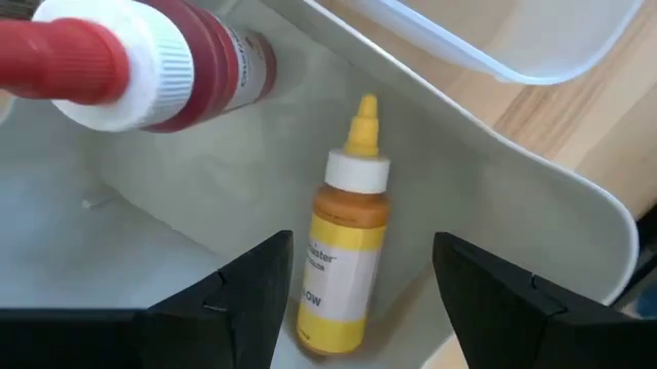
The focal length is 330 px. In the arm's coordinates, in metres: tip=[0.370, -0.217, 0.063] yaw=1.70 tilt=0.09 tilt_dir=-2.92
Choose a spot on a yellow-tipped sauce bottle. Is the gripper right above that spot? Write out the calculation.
Yellow-tipped sauce bottle: pixel (350, 206)
Spot straight below the gripper: (356, 214)
Offset right in the picture ≈ -0.003 m
Offset up in the picture ≈ 0.003 m
Picture right, in the arm's axes = (cos(yaw), sin(yaw)) = (cos(1.70), sin(1.70)) = (-0.129, 0.992)
Picture up, in the arm's axes = (-sin(yaw), cos(yaw)) = (-0.992, -0.129)
Move = offset right · picture right + offset up · picture up = -0.003 · (-0.129, 0.992) + 0.003 · (-0.992, -0.129) = (-0.003, -0.003) m
Goal = tip + move = (0.370, -0.217) + (-0.003, -0.003) = (0.367, -0.220) m
Distance to move = √((-0.003)² + (-0.003)²) = 0.004 m
Lined up (within 0.02 m)? 0.004 < 0.02, so yes
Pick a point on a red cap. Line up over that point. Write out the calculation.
Red cap: pixel (65, 63)
Spot straight below the gripper: (356, 214)
Offset right in the picture ≈ -0.055 m
Offset up in the picture ≈ 0.053 m
Picture right, in the arm's axes = (cos(yaw), sin(yaw)) = (cos(1.70), sin(1.70)) = (-0.129, 0.992)
Picture up, in the arm's axes = (-sin(yaw), cos(yaw)) = (-0.992, -0.129)
Move = offset right · picture right + offset up · picture up = -0.055 · (-0.129, 0.992) + 0.053 · (-0.992, -0.129) = (-0.045, -0.061) m
Goal = tip + move = (0.370, -0.217) + (-0.045, -0.061) = (0.325, -0.278) m
Distance to move = √((-0.045)² + (-0.061)²) = 0.076 m
Lined up already (within 0.02 m)? 0.076 ≥ 0.02, so no
